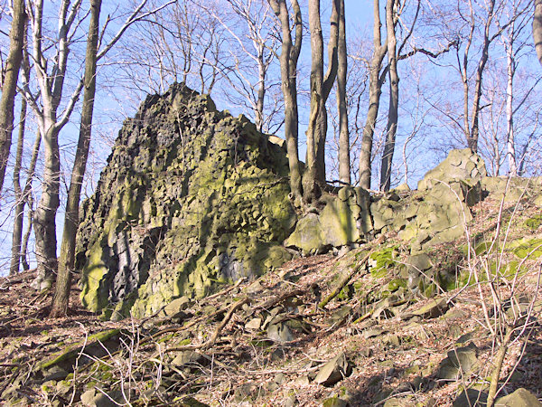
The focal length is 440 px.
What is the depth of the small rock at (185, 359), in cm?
569.9
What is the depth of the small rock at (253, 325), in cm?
653.9
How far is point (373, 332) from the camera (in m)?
5.32
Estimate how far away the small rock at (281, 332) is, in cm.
612.3
